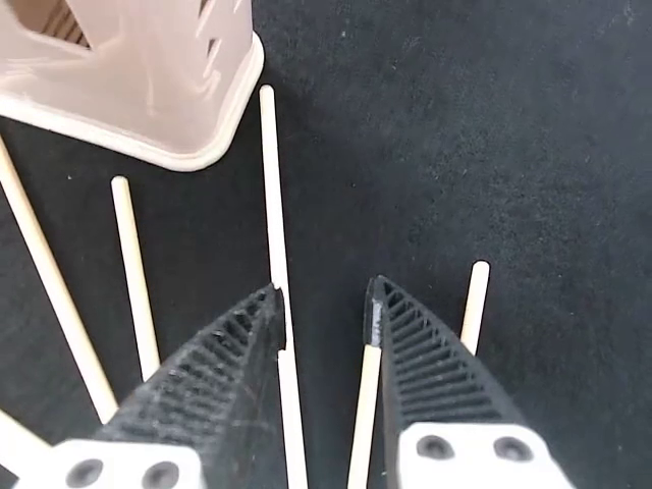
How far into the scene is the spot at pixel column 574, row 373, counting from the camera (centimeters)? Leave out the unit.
16.9

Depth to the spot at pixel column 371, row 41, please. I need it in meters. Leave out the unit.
0.207

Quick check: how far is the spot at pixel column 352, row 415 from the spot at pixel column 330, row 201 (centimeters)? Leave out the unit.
7.9

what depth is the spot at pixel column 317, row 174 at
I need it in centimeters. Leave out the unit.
18.6

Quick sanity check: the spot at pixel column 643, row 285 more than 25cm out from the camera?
No

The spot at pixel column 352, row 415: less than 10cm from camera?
No

